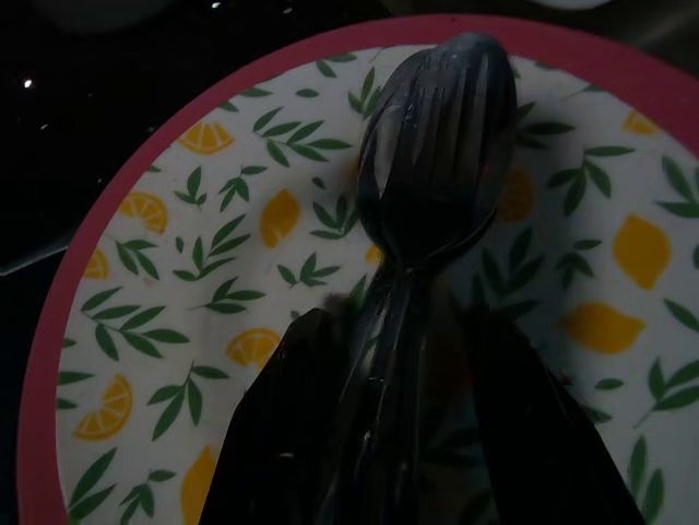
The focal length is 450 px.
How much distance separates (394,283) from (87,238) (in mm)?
109

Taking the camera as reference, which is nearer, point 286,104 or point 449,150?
point 449,150

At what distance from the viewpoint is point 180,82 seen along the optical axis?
0.197 m

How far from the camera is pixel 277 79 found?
0.525 ft

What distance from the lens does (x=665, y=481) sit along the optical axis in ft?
0.340

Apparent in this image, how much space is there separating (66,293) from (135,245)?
0.026 metres

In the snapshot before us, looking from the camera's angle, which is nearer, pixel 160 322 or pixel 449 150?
pixel 449 150

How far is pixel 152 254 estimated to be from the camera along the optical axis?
149 millimetres

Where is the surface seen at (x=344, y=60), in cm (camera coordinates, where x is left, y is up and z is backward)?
(0.4, 7.0, -15.7)

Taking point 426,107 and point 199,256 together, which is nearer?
point 426,107

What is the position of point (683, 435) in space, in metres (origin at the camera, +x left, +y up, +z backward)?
(-0.077, -0.042, -0.106)

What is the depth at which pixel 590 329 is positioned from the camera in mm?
119

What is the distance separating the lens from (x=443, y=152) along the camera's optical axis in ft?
0.341

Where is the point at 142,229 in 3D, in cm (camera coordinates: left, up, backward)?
(7.3, 1.0, -15.1)

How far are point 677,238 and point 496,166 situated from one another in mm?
57

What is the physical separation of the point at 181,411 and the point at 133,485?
2.2 centimetres

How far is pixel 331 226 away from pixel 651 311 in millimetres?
92

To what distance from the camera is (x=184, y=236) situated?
0.494ft

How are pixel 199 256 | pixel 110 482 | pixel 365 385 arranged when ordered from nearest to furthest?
pixel 365 385 < pixel 110 482 < pixel 199 256

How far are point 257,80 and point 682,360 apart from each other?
0.155m

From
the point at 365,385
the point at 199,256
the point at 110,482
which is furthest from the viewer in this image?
the point at 199,256

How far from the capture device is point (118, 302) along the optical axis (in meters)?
0.144

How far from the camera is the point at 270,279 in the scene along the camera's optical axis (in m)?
0.142
